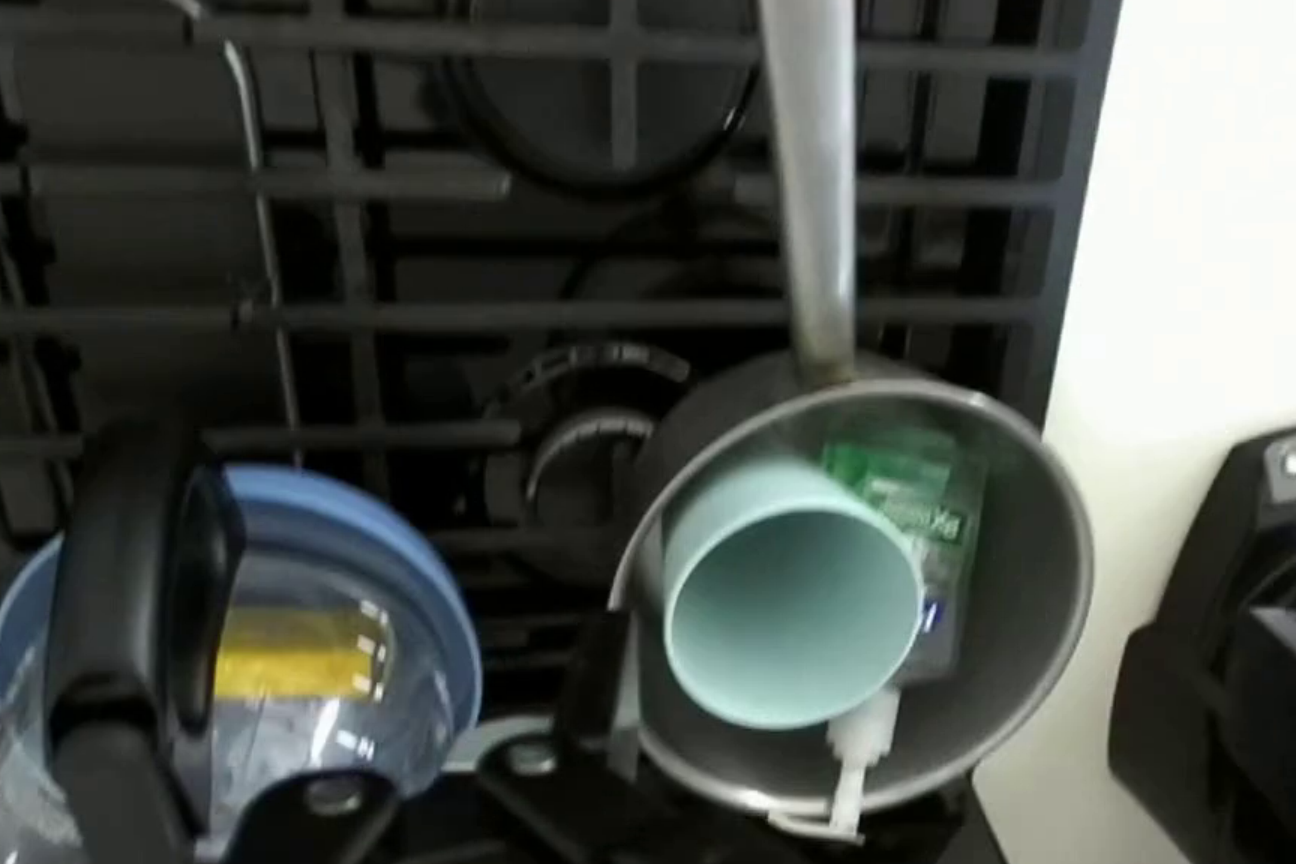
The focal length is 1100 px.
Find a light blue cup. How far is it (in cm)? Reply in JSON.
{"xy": [791, 572], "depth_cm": 45.5}
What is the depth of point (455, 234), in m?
0.430
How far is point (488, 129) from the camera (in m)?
0.413
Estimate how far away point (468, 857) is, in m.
0.111
